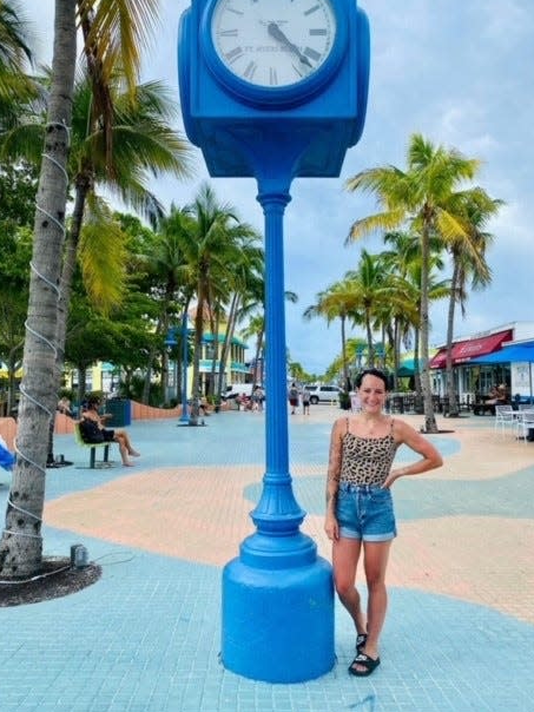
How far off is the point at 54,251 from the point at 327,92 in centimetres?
290

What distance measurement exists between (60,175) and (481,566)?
5.08 metres

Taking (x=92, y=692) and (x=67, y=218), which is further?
(x=67, y=218)

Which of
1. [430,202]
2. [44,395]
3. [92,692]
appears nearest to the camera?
[92,692]

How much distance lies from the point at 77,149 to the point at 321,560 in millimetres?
10099

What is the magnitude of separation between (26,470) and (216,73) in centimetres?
346

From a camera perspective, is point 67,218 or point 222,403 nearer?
point 67,218

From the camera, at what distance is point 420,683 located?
3.32 meters

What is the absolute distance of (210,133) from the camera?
147 inches

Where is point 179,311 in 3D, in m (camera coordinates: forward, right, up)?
(35.27, -5.01, 2.54)

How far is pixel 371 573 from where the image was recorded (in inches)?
131

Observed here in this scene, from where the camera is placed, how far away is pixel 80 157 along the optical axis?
11.2m

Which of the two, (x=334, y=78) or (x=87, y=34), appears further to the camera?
(x=87, y=34)

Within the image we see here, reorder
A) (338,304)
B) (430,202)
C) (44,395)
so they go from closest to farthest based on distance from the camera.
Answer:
1. (44,395)
2. (430,202)
3. (338,304)

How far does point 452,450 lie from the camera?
14.1 meters

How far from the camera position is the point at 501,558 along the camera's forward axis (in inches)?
221

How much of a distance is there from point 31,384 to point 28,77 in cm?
888

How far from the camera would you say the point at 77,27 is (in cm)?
569

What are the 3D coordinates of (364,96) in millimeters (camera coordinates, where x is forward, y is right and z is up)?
(3616, 580, 1541)

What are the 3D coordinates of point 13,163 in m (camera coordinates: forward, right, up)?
(13.62, -5.62, 4.28)

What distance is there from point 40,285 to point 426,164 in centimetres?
1640

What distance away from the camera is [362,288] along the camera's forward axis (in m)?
35.3

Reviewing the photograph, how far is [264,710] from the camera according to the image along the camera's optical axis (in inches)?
119
